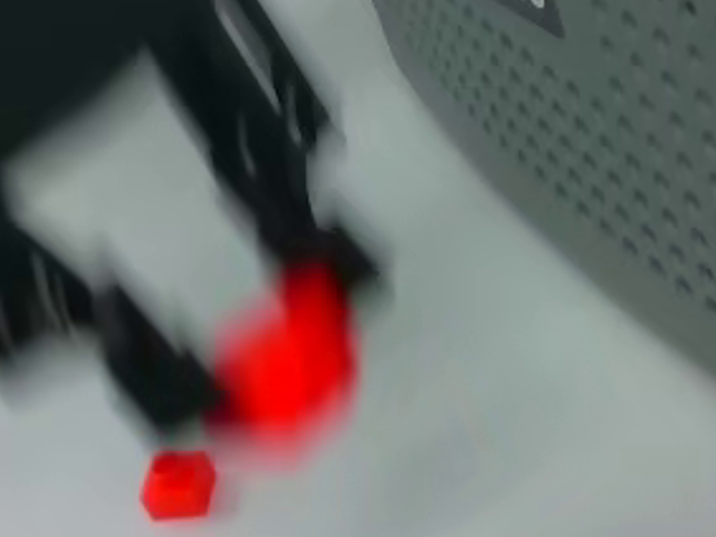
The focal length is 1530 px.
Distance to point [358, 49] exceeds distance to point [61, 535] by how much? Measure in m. The depth gap between point [61, 535] and the farther point [358, 49] is 0.140m.
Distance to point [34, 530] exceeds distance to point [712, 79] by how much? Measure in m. The depth gap between point [712, 79] and the farther point [34, 530] is 0.125m.
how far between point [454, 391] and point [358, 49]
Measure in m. The 3D distance between point [454, 391] and point [358, 49] comes to 0.184m.
